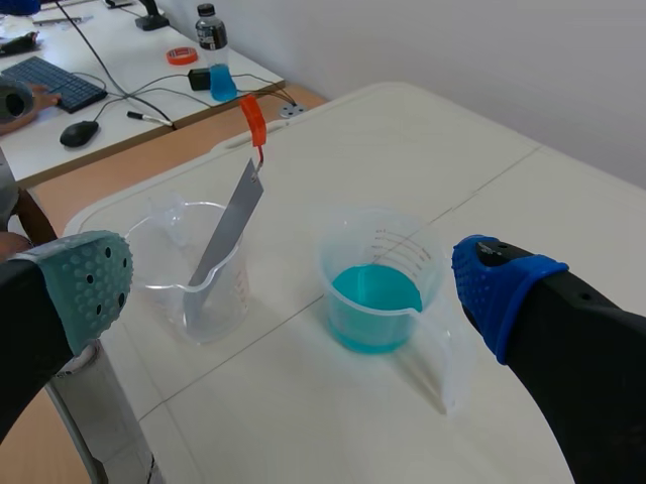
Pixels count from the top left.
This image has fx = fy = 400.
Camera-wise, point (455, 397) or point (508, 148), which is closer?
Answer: point (455, 397)
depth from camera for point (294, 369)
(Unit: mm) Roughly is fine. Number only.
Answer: 313
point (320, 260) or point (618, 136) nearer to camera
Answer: point (320, 260)
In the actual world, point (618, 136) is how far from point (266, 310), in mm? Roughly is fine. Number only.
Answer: 565
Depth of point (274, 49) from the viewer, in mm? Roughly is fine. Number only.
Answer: 1105
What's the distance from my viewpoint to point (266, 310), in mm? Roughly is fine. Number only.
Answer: 351
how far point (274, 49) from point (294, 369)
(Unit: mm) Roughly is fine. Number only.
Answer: 1025
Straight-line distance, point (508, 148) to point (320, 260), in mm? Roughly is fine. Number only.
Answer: 341
